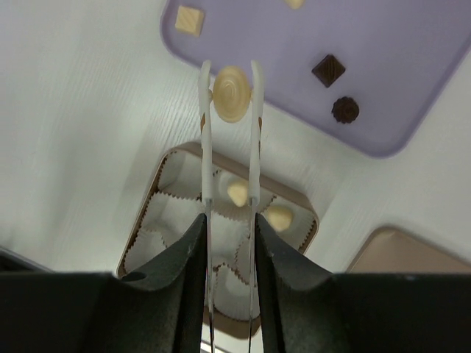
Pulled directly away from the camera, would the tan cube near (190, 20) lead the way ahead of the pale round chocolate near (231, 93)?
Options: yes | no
yes

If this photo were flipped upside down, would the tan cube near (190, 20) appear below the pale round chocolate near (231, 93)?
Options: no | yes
yes

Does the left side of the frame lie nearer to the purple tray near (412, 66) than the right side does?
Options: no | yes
no

